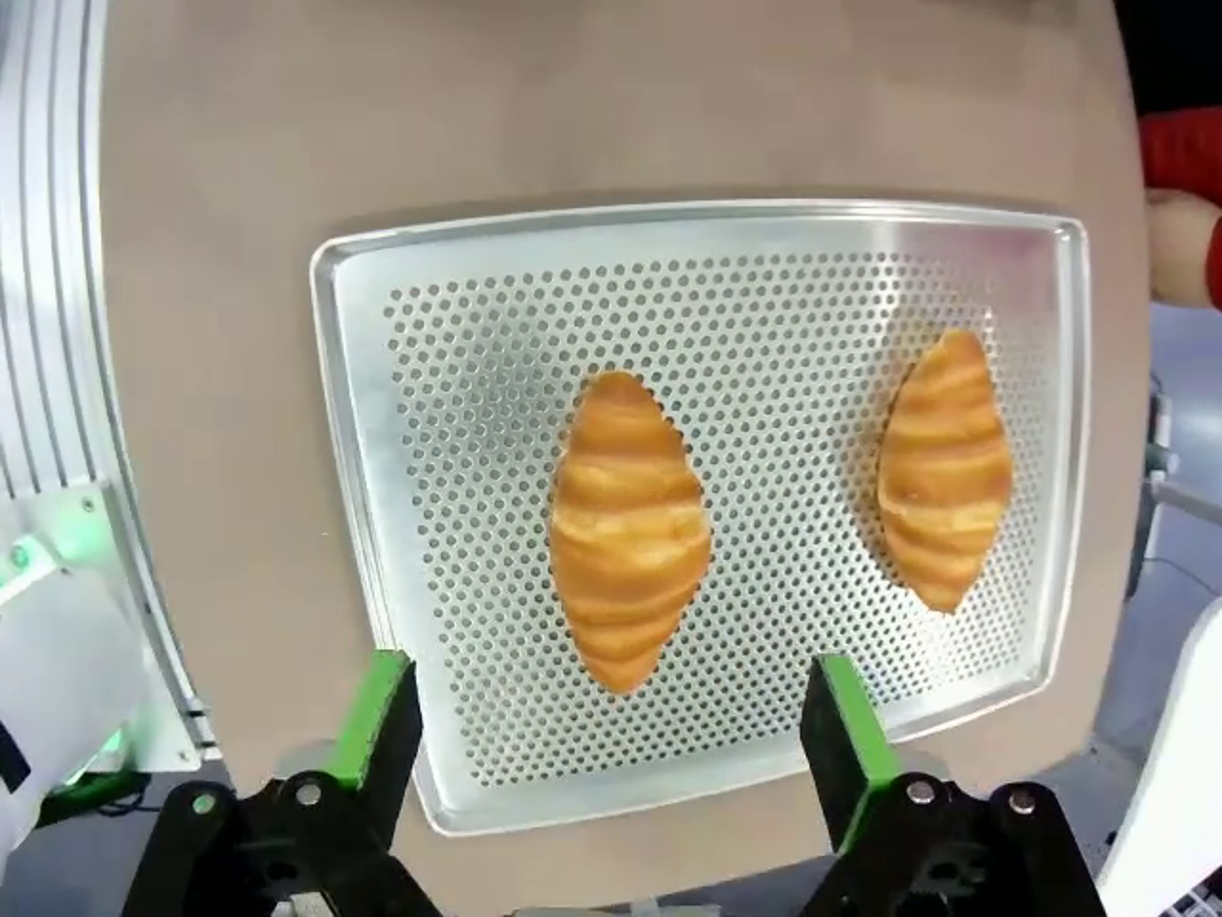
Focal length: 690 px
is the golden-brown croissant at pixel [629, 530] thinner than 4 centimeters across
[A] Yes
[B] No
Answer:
[B]
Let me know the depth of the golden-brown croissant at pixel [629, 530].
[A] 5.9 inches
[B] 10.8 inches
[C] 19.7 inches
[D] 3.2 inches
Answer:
[B]
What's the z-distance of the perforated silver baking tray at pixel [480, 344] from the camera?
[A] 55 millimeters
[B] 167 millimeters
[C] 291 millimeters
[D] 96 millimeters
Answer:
[C]
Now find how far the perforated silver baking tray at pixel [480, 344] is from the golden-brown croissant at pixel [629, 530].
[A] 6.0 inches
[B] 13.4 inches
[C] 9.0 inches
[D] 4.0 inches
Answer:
[D]
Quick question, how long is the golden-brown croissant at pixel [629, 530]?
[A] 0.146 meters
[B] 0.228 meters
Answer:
[A]
